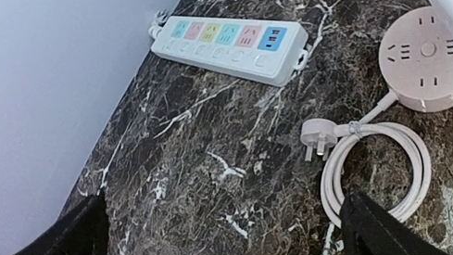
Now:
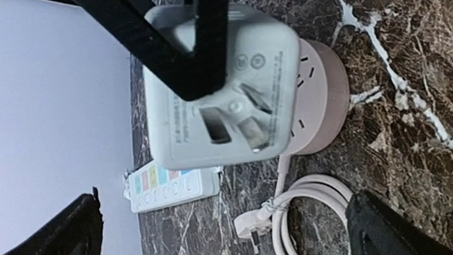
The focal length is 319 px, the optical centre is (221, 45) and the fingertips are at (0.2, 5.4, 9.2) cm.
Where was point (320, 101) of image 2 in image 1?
out of view
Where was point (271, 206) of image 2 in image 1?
[355, 128]
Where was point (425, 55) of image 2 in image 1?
out of view
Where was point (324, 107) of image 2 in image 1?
out of view
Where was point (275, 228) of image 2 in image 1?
[340, 149]
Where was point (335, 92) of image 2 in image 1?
out of view
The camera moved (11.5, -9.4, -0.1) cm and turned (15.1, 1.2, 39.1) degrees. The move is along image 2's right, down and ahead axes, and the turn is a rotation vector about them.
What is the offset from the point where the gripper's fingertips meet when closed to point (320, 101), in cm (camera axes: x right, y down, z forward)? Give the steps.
Same point in image 1: out of view, so can't triangulate
Depth ≈ 22.2 cm
Right of the camera ≈ 7.3 cm
Down from the camera ≈ 4.1 cm
From the fingertips = (right, down, depth) - fingertips = (7.3, 4.1, 22.2) - (0.2, 5.4, 9.2) = (7.1, -1.3, 13.0) cm
Between the fingers? no
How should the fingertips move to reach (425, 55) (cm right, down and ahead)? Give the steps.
Same point in image 1: out of view, so can't triangulate
Depth ≈ 18.2 cm
Right of the camera ≈ 13.6 cm
Down from the camera ≈ 0.6 cm
From the fingertips = (right, down, depth) - fingertips = (13.6, 0.6, 18.2) - (0.2, 5.4, 9.2) = (13.4, -4.8, 9.0) cm
Between the fingers? no
